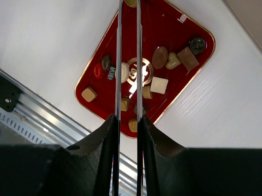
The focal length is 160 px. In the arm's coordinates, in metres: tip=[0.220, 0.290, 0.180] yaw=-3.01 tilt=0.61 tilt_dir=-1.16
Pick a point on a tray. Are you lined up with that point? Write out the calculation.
Tray: pixel (192, 71)
Spot straight below the gripper: (146, 83)
Offset right in the image ≈ 0.080 m
Offset up in the image ≈ 0.026 m
Image right, in the arm's axes = (cos(yaw), sin(yaw)) = (cos(-3.01), sin(-3.01)) = (-0.991, -0.131)
Image up, in the arm's axes = (-sin(yaw), cos(yaw)) = (0.131, -0.991)
Move = offset right · image right + offset up · image up = 0.080 · (-0.991, -0.131) + 0.026 · (0.131, -0.991) = (-0.076, -0.036) m
Target = tip + move = (0.220, 0.290) + (-0.076, -0.036) = (0.144, 0.254) m
Length of the move = √((-0.076)² + (-0.036)²) = 0.084 m
Lined up (within 0.02 m)? 0.084 ≥ 0.02, so no
